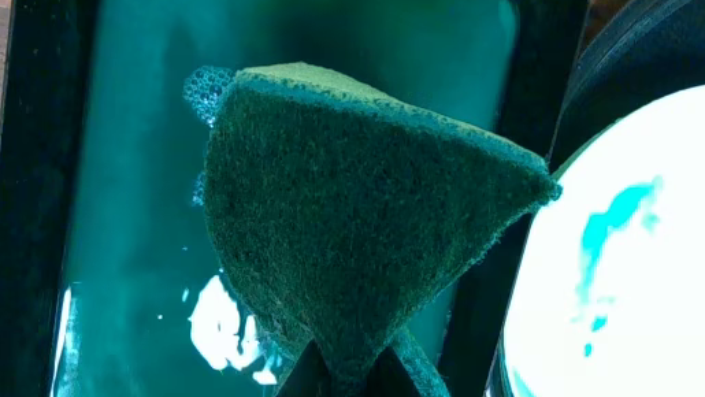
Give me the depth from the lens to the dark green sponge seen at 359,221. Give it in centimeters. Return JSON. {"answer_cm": 9.4}
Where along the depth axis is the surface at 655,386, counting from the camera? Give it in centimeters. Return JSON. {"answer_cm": 22.2}
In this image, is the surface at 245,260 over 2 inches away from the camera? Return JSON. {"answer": true}
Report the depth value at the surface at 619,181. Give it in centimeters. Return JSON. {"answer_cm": 20.2}
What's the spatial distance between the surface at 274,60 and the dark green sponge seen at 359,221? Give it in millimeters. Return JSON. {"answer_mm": 117}
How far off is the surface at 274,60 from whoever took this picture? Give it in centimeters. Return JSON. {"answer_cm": 18.7}
